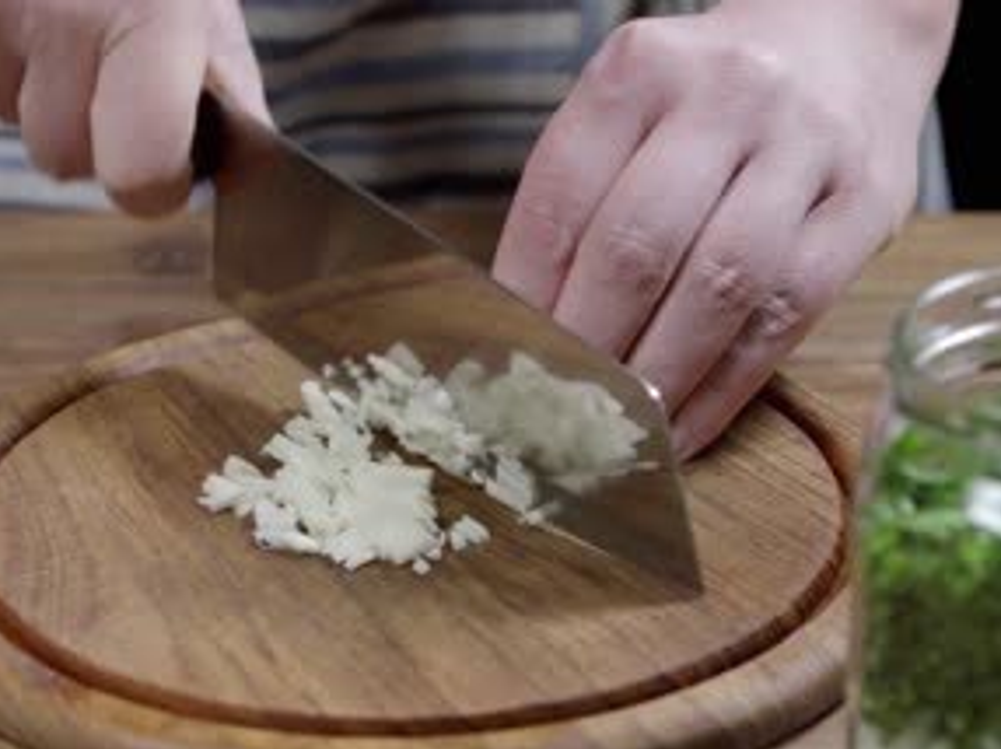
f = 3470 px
- Give me a length estimate for the minced garlic pile. In mm, please. Reply in plain English.
- The length of the minced garlic pile is about 114mm.
- Checking: how far is the round wooden cutting board from my camera right now? In mm, please. Reply in plain English.
- The round wooden cutting board lies at roughly 836mm from the camera.
